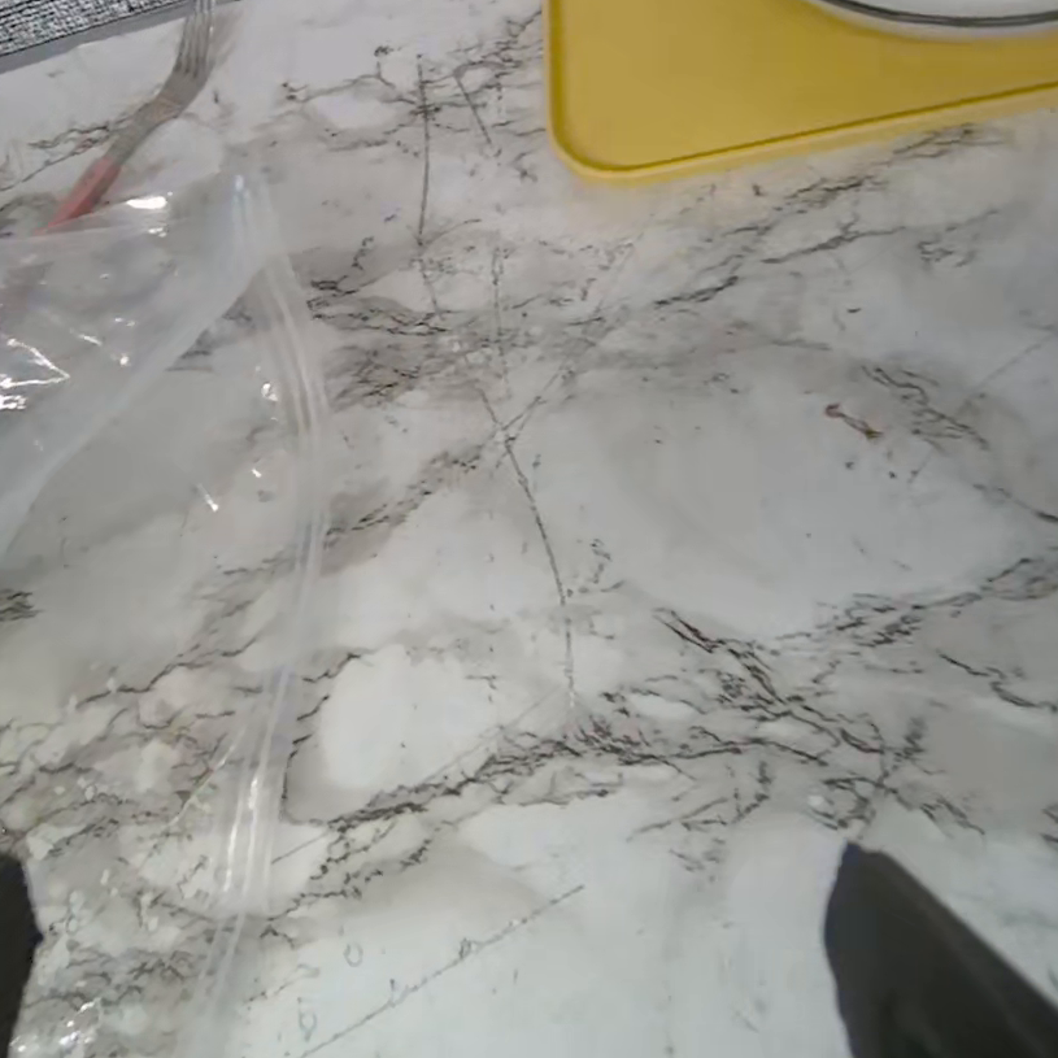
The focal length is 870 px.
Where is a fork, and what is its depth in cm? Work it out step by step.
Location: (191, 69)
Opposite edges: (90, 211), (214, 11)
Span in the image = √((214 − 90)² + (211 − 11)²) = 235 px
True span ≈ 13.3 cm
Distance from the camera = focal length × true span ÷ span in the image = 870 × 13.3 ÷ 235 = 49.2 cm
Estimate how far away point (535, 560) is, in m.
0.31
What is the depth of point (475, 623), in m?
0.30
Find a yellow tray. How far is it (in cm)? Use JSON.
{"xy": [701, 69], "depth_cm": 36.3}
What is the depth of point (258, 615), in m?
0.33
